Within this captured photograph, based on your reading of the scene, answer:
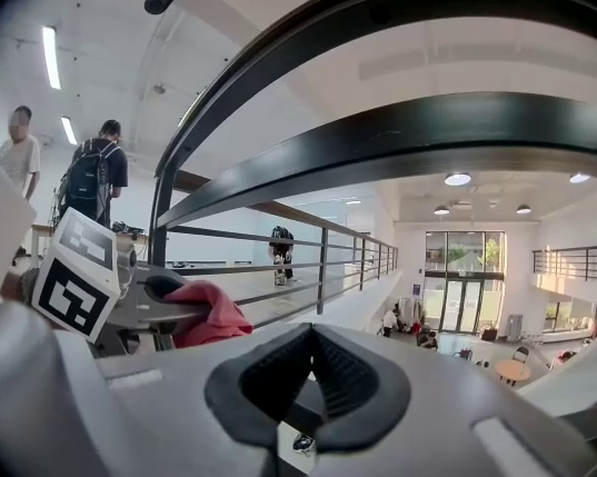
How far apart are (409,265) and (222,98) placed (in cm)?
725.6

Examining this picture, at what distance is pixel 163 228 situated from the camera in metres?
0.444

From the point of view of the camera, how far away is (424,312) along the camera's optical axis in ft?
16.938

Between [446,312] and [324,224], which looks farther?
[446,312]

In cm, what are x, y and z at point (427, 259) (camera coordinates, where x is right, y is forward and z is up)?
(502.7, 549.1, -81.0)

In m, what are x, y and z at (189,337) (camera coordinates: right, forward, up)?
(-0.129, 0.162, -0.113)

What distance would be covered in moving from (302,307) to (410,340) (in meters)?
5.989

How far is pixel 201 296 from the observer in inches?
7.21

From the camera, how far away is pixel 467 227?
460.1 centimetres

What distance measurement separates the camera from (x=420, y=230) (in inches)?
223.26

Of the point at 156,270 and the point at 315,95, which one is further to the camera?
the point at 315,95

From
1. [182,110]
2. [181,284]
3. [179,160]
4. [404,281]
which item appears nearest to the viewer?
[181,284]

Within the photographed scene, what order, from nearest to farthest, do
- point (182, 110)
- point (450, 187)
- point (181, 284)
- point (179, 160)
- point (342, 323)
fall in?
point (181, 284)
point (179, 160)
point (342, 323)
point (182, 110)
point (450, 187)

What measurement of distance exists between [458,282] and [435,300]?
1.162 m

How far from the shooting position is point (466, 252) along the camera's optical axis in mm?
4666

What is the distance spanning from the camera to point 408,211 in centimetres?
571.9

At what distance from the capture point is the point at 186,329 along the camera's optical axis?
6.44 inches

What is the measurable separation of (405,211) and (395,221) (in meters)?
0.569

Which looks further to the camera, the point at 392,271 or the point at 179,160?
the point at 392,271

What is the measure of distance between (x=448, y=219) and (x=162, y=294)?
772.3 centimetres

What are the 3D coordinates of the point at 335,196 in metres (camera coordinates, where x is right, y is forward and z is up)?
(1.136, 5.096, 1.328)

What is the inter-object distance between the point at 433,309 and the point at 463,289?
1.430 metres

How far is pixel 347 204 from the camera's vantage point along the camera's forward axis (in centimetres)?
485.6
